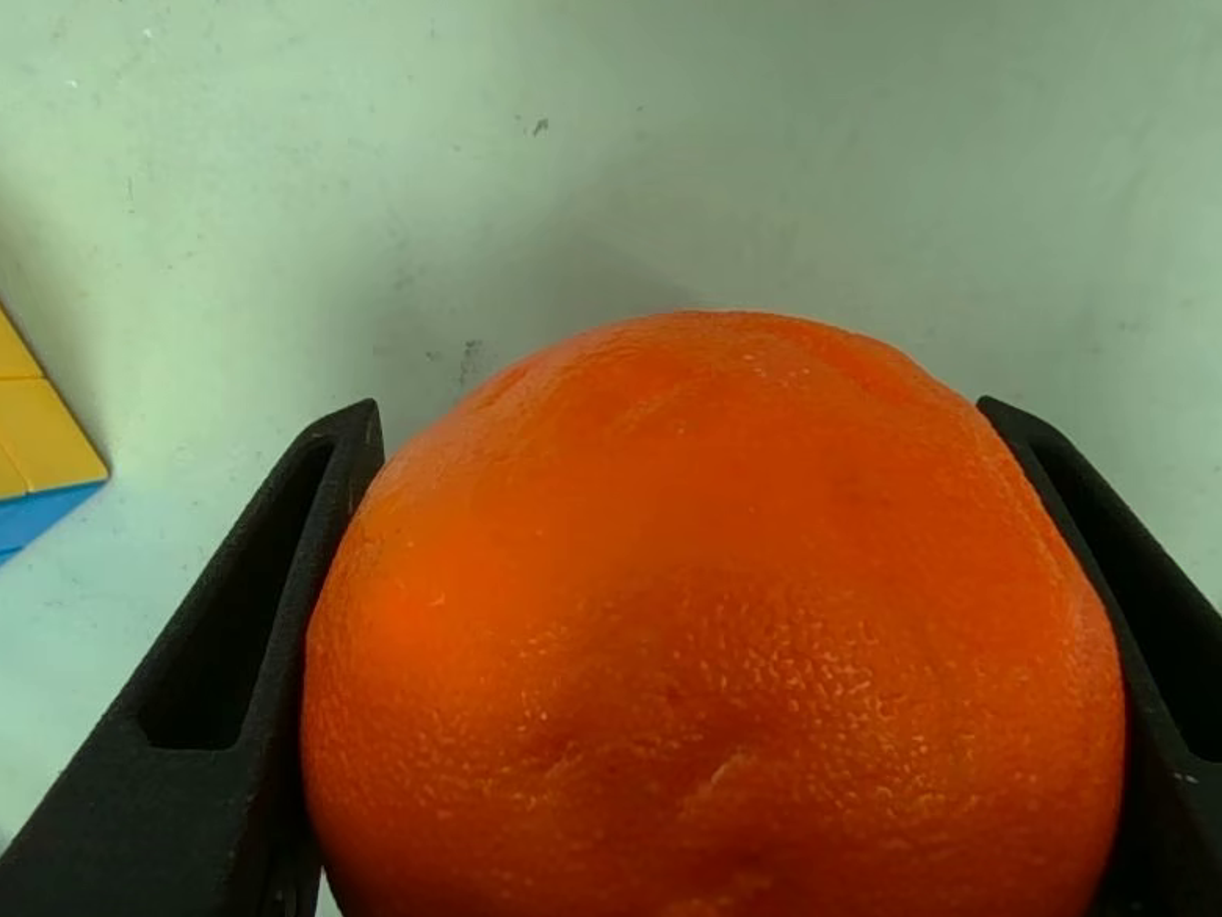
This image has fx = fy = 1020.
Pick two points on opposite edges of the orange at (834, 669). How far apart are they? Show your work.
Actual size ≈ 6.5 cm
Endpoints: (308, 665), (1118, 672)
Size in the image = √((1118 - 308)² + (672 - 665)²) = 810 px
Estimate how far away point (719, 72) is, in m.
0.138
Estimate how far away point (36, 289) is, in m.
0.157
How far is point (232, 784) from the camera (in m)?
0.078
